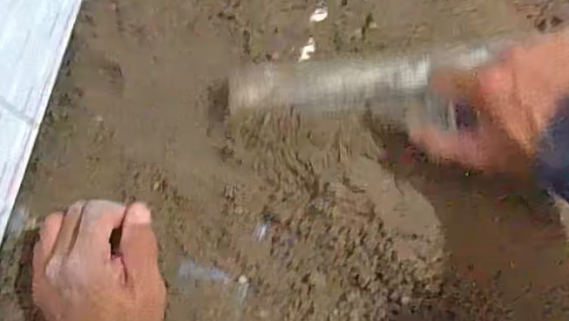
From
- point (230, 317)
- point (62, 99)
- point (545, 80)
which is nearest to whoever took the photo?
point (545, 80)

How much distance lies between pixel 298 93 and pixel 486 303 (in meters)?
0.210

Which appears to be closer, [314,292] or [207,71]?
[314,292]

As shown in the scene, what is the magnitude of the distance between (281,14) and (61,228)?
0.263 m

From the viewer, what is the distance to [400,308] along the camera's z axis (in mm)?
431

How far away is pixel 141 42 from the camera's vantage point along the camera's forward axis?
511 millimetres

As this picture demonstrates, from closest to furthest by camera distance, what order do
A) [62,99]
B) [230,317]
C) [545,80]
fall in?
1. [545,80]
2. [230,317]
3. [62,99]

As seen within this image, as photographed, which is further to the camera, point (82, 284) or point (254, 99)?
point (254, 99)

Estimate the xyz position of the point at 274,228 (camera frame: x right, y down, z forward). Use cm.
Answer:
(-0.8, 5.3, 44.9)

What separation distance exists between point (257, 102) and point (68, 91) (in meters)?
0.167

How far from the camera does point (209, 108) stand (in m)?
0.474

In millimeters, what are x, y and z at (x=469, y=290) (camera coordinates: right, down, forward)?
(134, 94, 425)

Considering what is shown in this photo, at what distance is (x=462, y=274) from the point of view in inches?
16.75

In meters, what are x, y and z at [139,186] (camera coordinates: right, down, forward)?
(-0.119, 0.021, 0.463)

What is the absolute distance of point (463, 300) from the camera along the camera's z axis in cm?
42.4

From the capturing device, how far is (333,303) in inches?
17.20

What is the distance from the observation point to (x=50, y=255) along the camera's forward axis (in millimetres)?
409

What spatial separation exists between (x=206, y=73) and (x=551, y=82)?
272 mm

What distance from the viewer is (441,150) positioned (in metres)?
0.412

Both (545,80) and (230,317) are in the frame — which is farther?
(230,317)

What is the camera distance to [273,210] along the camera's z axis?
0.452m

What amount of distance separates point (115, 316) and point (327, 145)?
20.0cm

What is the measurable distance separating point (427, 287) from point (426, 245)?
1.19 inches
